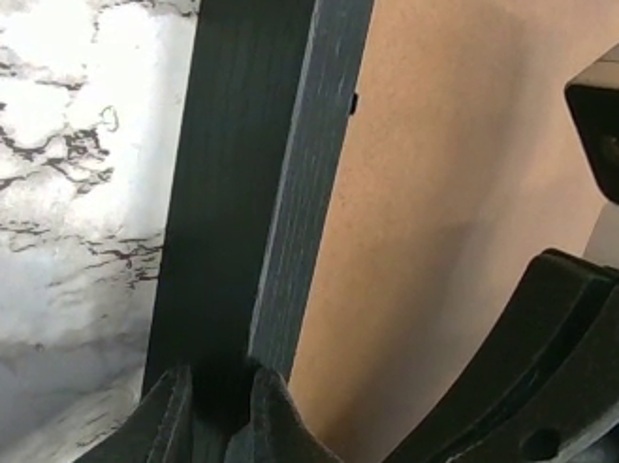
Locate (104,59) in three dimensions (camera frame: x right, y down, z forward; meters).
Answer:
(-0.034, -0.028, 0.122)

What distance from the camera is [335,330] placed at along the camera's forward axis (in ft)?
0.627

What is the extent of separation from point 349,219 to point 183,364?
58 mm

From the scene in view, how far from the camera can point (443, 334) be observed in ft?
0.823

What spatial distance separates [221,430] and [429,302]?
0.105m

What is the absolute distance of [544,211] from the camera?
0.294m

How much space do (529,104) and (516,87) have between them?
1.5cm

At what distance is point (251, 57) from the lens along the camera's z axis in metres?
0.135

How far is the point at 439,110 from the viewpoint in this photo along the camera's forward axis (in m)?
0.206

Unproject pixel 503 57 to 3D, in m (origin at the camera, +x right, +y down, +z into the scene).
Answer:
(0.057, -0.051, 0.228)

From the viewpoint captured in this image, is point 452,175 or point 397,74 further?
point 452,175

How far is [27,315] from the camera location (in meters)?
0.124

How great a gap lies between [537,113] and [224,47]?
156 millimetres

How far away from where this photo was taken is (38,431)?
134 mm

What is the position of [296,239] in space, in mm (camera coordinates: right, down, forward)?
(-3, 2, 145)

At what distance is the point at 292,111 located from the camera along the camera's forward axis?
0.133m

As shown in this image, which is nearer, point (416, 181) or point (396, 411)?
point (416, 181)

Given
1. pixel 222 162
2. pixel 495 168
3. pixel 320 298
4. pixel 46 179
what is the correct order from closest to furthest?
pixel 46 179, pixel 222 162, pixel 320 298, pixel 495 168

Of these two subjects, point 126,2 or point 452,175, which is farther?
point 452,175

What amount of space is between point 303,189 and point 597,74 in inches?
3.91

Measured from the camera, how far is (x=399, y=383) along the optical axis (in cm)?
23.3

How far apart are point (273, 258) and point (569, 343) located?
8.9 centimetres

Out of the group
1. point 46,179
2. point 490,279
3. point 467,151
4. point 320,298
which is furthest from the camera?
point 490,279
